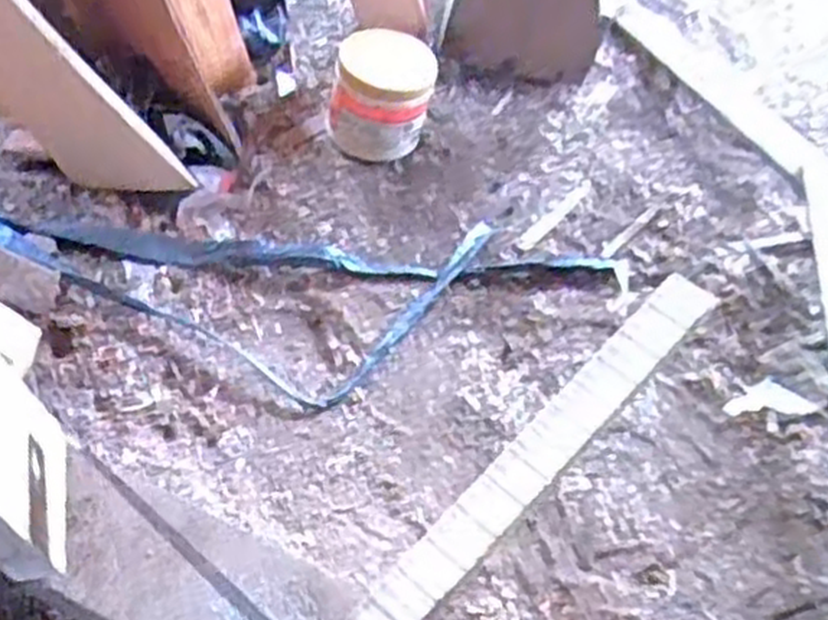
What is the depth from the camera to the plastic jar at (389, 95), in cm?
94.0
